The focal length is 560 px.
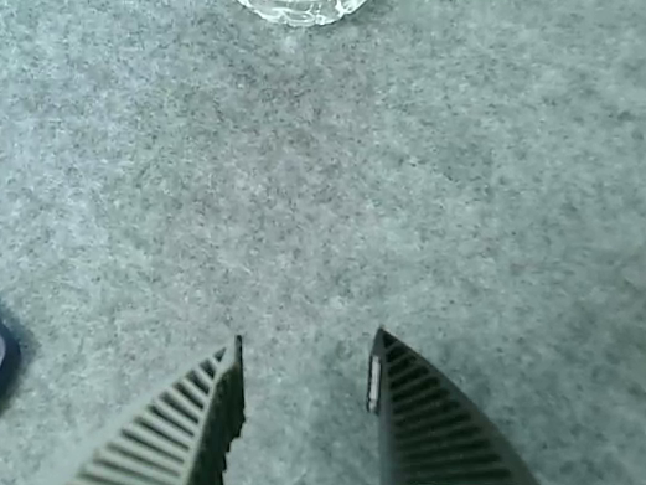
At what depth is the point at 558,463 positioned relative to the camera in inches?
5.90

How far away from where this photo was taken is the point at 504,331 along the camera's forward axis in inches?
6.26

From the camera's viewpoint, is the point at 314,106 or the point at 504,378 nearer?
the point at 504,378

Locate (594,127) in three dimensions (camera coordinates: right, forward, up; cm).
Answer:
(8.2, 17.5, 3.5)

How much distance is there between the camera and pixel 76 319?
16.2 centimetres

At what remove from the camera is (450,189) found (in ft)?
0.559

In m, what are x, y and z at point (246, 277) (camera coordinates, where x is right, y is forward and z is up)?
(-0.023, 0.164, -0.010)

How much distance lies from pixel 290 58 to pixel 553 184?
9.0cm

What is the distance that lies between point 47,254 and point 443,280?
0.389 feet

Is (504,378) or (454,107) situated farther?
(454,107)

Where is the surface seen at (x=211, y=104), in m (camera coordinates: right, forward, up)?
(-0.036, 0.180, 0.044)

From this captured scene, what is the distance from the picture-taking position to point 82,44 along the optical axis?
0.612ft

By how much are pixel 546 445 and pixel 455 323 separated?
0.039 metres

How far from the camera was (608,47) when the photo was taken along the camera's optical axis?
182mm

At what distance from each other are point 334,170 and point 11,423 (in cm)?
11.9

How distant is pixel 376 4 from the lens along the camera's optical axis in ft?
0.617

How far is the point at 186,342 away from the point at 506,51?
13.4 centimetres

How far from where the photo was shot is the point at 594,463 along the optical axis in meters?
0.150

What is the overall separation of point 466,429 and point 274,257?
0.088m

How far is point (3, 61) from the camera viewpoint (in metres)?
0.185

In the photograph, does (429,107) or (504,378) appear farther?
(429,107)
